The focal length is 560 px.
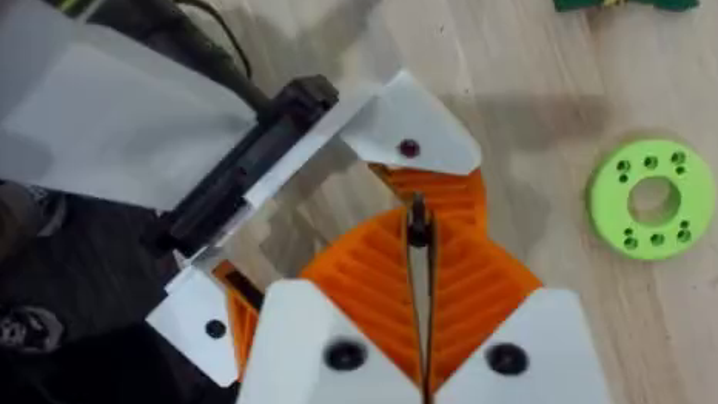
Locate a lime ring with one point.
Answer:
(654,196)

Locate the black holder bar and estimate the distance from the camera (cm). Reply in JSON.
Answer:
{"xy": [247, 170], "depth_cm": 24.4}

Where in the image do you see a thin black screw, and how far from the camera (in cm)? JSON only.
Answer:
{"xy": [418, 216], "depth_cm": 18.3}

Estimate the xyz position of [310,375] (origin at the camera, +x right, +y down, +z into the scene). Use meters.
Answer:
(-0.011, 0.040, 0.132)

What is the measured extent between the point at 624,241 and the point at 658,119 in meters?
0.094

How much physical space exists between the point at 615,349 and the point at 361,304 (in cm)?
35.6

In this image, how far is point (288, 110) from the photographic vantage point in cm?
23.7

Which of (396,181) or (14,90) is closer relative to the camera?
(14,90)

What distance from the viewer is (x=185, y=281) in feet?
0.916

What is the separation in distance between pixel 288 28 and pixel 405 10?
0.088 metres

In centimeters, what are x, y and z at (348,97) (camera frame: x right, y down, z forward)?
(-0.4, -4.3, 23.4)

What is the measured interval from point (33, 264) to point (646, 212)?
1.446 metres

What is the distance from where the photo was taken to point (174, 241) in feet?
0.870

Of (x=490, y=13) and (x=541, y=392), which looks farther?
(x=490, y=13)

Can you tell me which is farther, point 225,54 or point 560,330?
point 225,54

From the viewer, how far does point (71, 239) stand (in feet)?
4.655

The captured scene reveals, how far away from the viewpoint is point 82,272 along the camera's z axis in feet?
4.691

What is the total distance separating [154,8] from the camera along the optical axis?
0.832 ft

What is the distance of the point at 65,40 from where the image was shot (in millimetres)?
165

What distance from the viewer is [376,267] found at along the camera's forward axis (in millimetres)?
171
